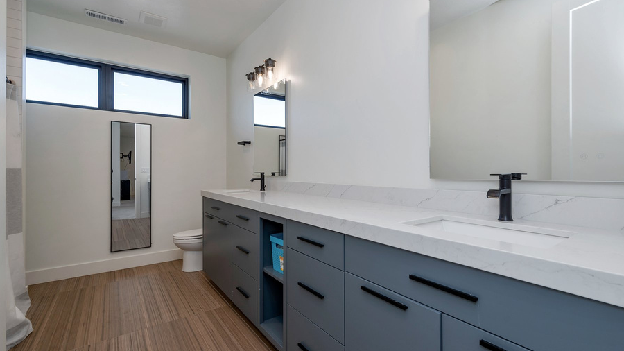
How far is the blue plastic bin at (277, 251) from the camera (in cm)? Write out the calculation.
Endpoints: (277, 233), (280, 273)
True span ≈ 25.0 cm
Apparent span = √((280 − 277)² + (273 − 233)²) = 40 px
Focal length ≈ 280 px
Depth = focal length × true span ÷ apparent span = 280 × 25.0 ÷ 40 = 175.0 cm
